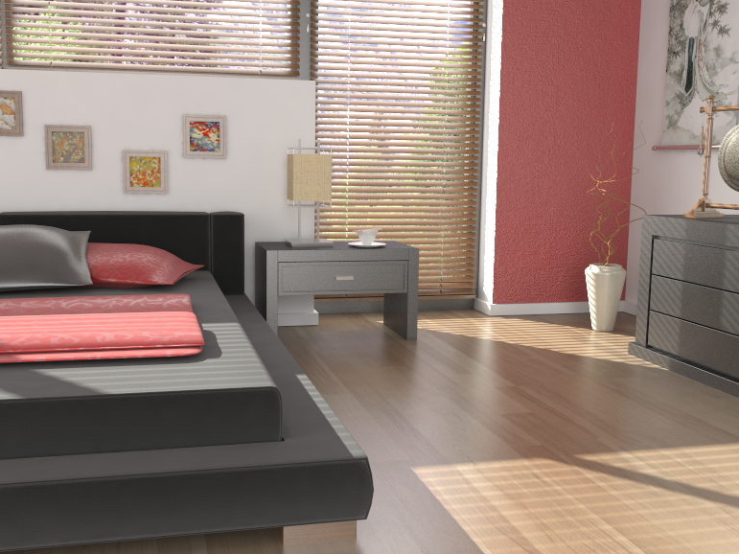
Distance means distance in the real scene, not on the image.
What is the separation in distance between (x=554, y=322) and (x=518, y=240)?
491 millimetres

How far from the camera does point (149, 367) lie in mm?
2044

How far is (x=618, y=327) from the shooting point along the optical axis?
433 centimetres

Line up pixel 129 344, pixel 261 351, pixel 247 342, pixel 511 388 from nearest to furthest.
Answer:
pixel 129 344, pixel 247 342, pixel 261 351, pixel 511 388

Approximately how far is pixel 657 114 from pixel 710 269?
1.53 metres

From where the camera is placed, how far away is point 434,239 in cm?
468

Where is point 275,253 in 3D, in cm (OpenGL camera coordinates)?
(-41, 10, -372)

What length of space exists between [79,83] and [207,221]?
2.80 feet

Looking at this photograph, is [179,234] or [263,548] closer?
[263,548]

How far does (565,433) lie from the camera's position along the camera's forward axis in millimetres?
2593

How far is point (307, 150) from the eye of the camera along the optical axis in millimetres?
4138

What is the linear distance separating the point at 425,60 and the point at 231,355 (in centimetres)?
282

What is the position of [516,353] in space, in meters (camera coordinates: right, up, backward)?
(0.63, -0.33, -3.69)

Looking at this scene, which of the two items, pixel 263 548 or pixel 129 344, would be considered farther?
pixel 129 344

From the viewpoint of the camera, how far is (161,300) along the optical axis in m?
2.79

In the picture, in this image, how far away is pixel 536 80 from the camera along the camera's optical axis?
4.50 meters

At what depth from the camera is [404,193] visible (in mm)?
4645

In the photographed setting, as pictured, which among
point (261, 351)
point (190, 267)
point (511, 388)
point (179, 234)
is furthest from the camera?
point (179, 234)

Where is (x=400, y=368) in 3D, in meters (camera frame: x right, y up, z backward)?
(0.12, -0.36, -3.38)

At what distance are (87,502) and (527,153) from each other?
3386 millimetres

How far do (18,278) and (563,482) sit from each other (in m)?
2.05

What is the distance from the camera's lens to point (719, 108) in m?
3.41

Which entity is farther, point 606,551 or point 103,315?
point 103,315
